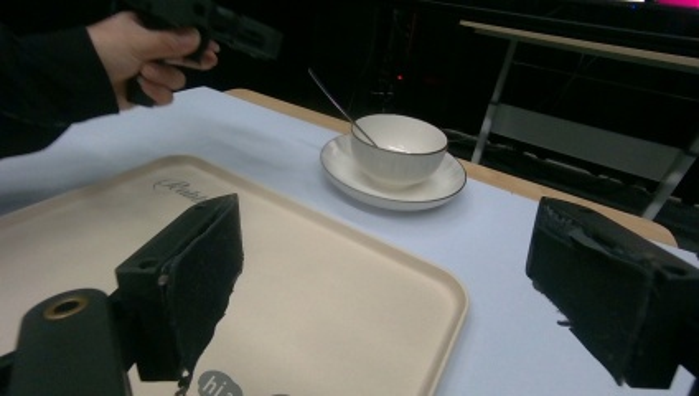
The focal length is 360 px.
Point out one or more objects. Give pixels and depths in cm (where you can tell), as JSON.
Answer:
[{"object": "bowl", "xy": [399, 144]}, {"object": "tray", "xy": [330, 273], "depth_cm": 31.8}]

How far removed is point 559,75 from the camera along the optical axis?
1.734m

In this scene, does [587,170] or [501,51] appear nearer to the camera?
[501,51]

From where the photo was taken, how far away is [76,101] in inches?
11.69

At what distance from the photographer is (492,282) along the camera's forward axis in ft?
1.088

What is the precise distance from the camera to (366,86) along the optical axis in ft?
6.506

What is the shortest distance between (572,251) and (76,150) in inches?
21.38

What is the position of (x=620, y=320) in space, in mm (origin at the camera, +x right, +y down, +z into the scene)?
(52, 23, 68)

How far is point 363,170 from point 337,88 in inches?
68.04

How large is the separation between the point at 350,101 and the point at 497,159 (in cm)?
90.7

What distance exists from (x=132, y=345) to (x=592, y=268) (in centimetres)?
9.2

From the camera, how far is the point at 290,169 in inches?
18.47

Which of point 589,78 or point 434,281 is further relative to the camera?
point 589,78

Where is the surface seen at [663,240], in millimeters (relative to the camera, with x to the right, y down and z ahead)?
(407, 53, 458)

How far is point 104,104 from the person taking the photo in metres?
0.311

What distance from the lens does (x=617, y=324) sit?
68mm

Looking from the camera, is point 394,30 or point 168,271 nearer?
point 168,271

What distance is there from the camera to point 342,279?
12.29 inches
